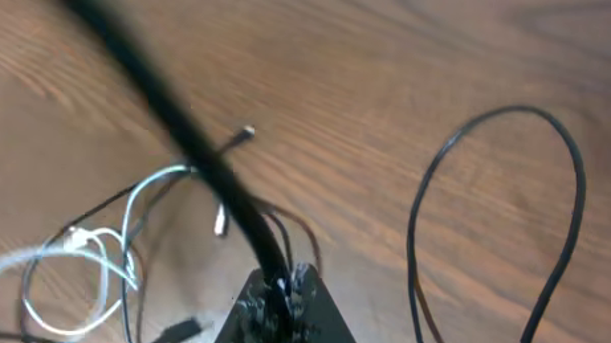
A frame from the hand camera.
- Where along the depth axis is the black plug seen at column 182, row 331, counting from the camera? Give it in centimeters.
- Maybe 38.8 cm.
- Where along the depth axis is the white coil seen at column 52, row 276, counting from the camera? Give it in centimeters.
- Maybe 43.7 cm.
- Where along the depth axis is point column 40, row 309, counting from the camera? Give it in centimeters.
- Maybe 43.1 cm.
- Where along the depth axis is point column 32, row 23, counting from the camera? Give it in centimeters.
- Maybe 54.3 cm.
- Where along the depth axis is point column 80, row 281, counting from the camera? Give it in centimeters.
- Maybe 42.7 cm.
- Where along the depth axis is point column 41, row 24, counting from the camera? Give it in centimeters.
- Maybe 53.8 cm.
